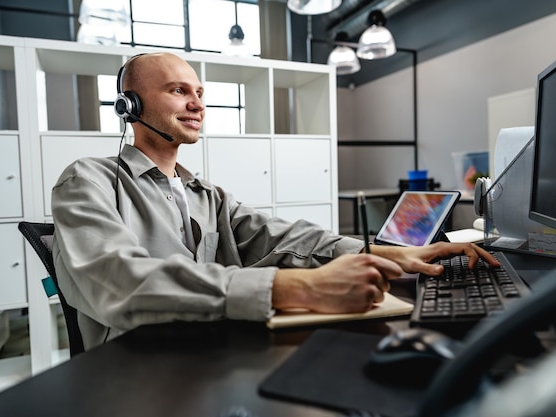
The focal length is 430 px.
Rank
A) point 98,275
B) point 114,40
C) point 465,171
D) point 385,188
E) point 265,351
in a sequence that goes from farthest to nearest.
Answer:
point 385,188 > point 465,171 > point 114,40 > point 98,275 > point 265,351

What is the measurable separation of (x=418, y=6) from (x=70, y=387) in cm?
544

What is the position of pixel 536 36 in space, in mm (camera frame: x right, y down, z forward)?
(2067, -1376, 3505)

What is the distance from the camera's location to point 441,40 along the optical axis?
15.1 ft

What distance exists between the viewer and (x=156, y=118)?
117cm

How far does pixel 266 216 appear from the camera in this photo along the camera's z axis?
3.99 ft

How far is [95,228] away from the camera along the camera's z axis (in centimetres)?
73

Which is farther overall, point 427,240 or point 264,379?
point 427,240

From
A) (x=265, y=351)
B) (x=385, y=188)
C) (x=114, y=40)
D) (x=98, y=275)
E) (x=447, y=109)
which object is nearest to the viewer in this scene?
(x=265, y=351)

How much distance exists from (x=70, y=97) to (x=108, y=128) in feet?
1.72

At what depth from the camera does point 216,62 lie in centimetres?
240

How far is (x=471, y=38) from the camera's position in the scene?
13.8 feet

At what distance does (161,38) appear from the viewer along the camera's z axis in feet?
18.2

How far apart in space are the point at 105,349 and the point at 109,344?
0.6 inches

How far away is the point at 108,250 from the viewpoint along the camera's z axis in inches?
26.5

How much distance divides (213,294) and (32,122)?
1.90 metres

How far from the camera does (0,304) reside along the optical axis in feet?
6.62

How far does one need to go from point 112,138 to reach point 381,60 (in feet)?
13.6

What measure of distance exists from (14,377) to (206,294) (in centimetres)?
186

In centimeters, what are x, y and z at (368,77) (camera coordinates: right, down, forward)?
(119, -173, 574)

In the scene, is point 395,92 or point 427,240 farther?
point 395,92

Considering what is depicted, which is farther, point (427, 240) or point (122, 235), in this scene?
point (427, 240)

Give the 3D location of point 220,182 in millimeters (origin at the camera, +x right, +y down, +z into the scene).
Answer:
(-327, -148, 2462)
